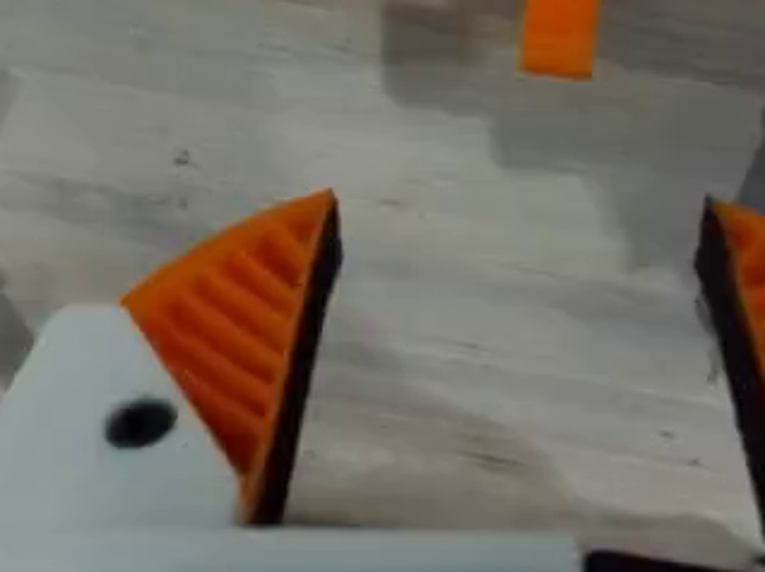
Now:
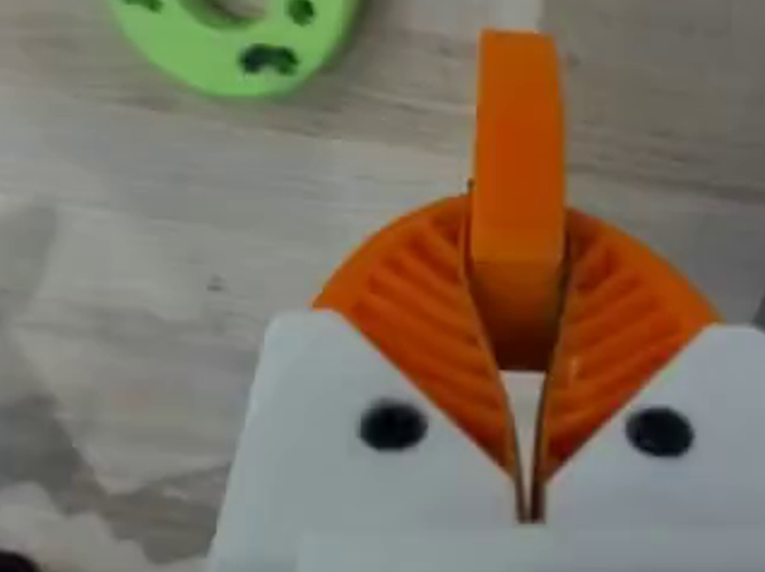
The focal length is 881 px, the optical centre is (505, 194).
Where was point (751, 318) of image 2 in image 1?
[729, 205]
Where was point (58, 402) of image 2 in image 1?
[8, 279]
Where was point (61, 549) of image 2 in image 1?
hidden
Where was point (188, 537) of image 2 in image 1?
hidden
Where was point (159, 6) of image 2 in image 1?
out of view
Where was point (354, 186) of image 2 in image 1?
[336, 57]
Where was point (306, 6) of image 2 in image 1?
out of view
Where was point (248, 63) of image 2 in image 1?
out of view
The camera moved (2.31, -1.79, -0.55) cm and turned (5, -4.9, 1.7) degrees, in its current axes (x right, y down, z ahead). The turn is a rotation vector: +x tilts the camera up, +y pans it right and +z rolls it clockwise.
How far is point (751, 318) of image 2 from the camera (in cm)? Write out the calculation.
In image 1: (729, 205)
Lens distortion: small
With the camera's turn undone = (729, 205) rotated by (-5, 4.9, -1.7) degrees = (814, 275)
Disparity in x = 814 − 751 = 63 px
Pixels from centre = 814 − 505 = 309 px
Depth = (focal length × move right − pixels from centre × move ahead) / disparity = (881 × 2.31 − 309 × (-0.55)) / 63 = (2035.11 − (-169.95)) / 63 = 2205.06 / 63 = 35.0 cm
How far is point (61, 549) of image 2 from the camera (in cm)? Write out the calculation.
In image 1: hidden, so can't triangulate
Depth ≈ 43.2 cm
